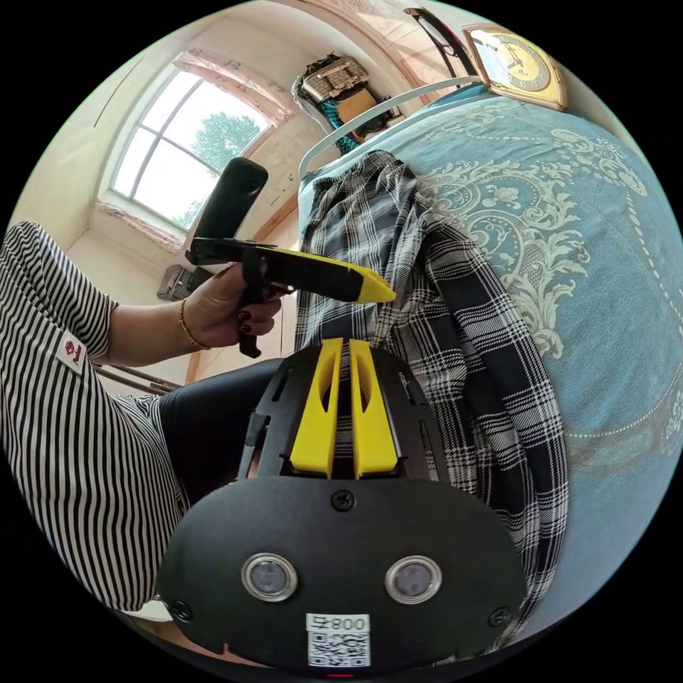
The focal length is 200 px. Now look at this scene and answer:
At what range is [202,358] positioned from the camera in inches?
93.62

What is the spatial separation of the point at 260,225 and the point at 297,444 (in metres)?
3.128

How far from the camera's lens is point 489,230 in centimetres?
14.5

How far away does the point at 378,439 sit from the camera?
67 mm

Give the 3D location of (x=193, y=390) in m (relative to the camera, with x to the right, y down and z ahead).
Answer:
(-0.236, 0.066, 0.261)

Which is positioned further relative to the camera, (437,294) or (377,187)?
(377,187)

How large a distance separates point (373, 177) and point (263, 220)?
9.087 ft

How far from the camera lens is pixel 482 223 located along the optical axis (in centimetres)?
15.1

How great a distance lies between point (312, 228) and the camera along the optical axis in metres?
0.316

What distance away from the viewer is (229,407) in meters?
0.238

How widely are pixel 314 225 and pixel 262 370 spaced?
0.262 meters

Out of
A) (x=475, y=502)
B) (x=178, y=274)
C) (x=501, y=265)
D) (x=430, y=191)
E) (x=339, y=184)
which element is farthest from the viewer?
(x=178, y=274)

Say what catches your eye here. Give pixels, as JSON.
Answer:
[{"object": "window", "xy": [185, 156]}]

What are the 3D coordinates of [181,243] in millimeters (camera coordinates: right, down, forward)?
(-2372, -1547, 2121)

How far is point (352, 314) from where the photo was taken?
0.671 feet

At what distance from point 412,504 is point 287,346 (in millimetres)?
1156

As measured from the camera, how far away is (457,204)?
175 millimetres

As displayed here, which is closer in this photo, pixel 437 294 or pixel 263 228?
pixel 437 294
